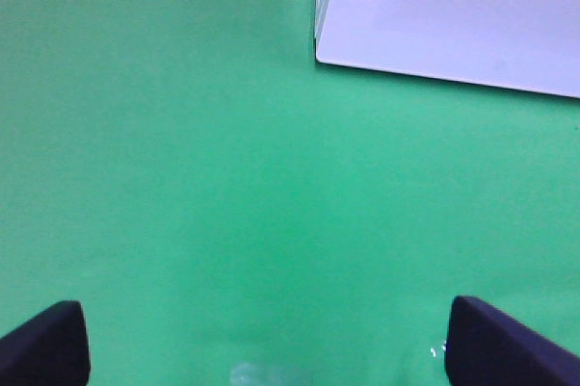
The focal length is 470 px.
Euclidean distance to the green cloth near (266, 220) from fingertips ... 28 cm.
